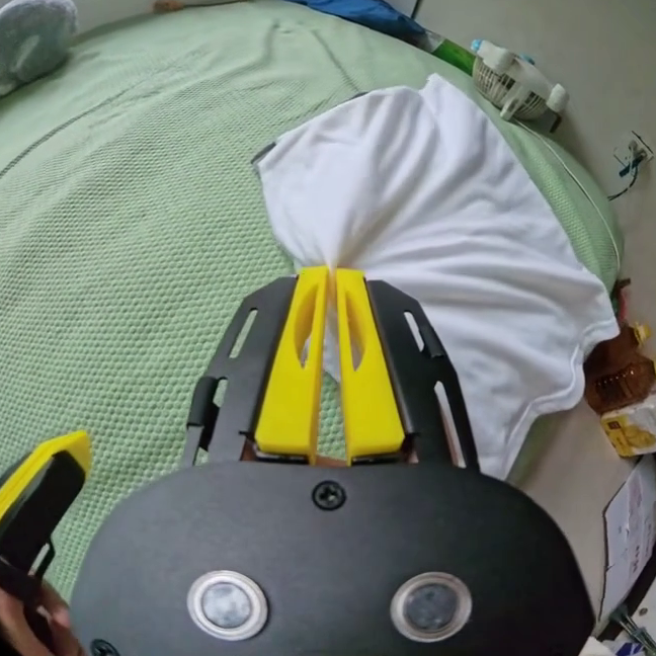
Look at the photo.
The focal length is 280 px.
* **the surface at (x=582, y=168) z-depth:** 47.1 cm
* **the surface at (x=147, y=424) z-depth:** 20.0 cm
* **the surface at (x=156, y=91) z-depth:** 32.8 cm
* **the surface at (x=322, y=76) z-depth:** 38.6 cm
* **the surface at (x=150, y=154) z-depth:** 27.4 cm
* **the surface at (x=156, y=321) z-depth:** 22.4 cm
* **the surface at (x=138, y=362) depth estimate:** 21.2 cm
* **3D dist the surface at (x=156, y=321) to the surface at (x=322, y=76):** 50.5 cm
